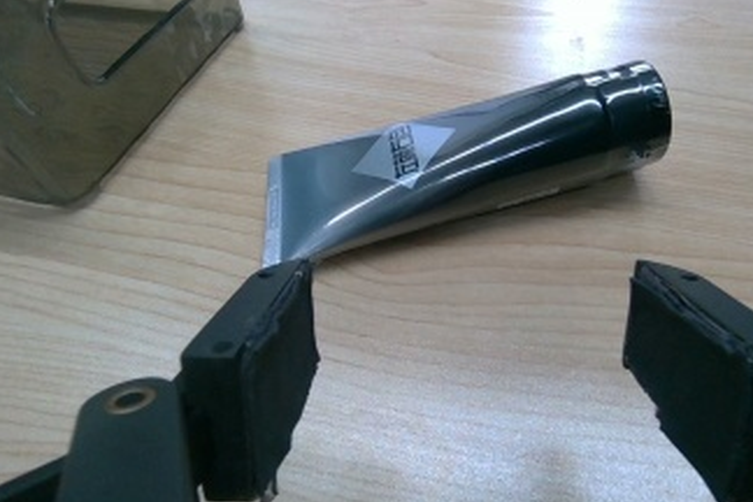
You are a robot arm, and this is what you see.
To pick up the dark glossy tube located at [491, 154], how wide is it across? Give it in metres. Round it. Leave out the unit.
0.04
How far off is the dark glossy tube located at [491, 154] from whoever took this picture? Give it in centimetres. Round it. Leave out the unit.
17
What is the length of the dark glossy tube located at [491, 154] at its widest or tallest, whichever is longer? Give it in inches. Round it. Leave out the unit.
6
